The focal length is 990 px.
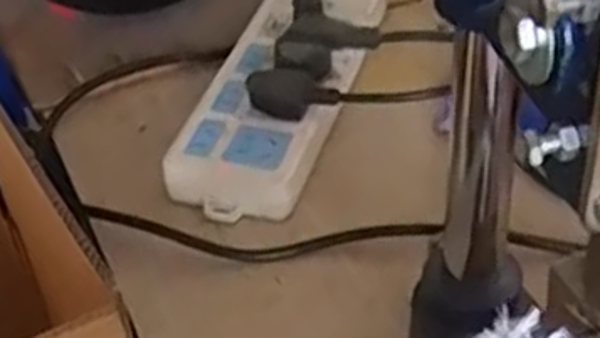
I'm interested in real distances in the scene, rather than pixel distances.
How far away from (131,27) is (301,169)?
22.8 centimetres

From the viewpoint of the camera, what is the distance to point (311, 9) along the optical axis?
2.121 ft

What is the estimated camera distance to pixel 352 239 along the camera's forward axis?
21.42 inches

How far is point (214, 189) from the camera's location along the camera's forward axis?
22.58 inches

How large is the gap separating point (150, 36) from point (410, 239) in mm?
300

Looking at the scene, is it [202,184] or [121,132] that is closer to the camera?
[202,184]

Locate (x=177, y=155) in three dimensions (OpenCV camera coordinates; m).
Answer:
(-0.071, -0.008, 0.573)

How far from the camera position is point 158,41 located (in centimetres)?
73.6

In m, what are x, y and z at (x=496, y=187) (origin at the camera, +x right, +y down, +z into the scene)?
(0.085, 0.008, 0.430)

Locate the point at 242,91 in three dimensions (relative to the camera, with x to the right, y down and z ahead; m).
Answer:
(-0.036, -0.048, 0.620)

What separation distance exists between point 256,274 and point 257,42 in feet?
0.611

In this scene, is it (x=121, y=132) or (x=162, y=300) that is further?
(x=121, y=132)

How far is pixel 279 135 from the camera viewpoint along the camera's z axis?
0.584m

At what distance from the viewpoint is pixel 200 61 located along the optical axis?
0.712m

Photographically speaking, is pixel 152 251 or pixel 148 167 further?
pixel 148 167

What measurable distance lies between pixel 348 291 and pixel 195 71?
24.4cm

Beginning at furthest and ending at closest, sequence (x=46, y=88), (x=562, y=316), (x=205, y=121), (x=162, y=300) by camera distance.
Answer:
(x=46, y=88) → (x=205, y=121) → (x=162, y=300) → (x=562, y=316)

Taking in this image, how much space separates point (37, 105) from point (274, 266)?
0.234 metres

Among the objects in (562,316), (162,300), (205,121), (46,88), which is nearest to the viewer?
(562,316)

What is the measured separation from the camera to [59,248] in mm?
832

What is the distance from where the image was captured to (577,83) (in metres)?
0.259

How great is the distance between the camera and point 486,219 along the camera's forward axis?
1.441 ft

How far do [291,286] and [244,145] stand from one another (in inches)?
3.80
